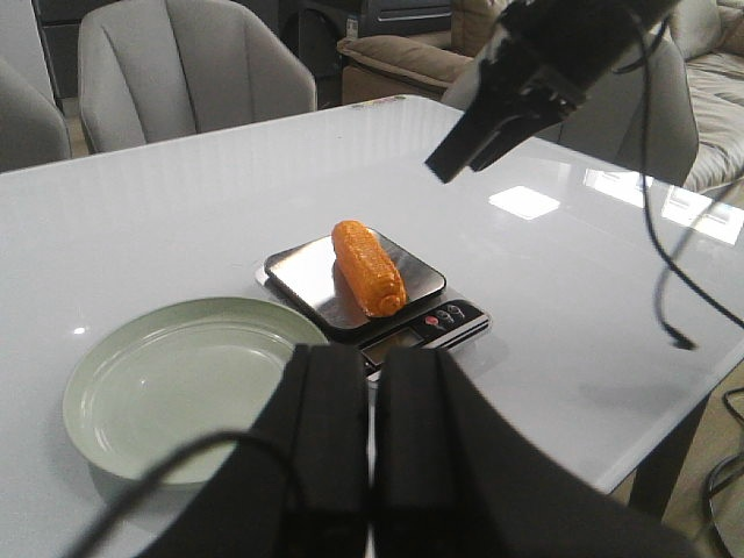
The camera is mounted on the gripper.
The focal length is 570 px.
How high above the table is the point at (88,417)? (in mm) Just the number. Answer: 18
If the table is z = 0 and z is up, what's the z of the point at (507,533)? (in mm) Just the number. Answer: 286
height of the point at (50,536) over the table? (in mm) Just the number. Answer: 0
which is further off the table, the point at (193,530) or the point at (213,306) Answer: point at (193,530)
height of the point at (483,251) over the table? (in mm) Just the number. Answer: 0
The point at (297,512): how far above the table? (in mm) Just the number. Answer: 277
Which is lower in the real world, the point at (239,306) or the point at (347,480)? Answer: point at (239,306)
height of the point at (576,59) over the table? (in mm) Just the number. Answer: 270
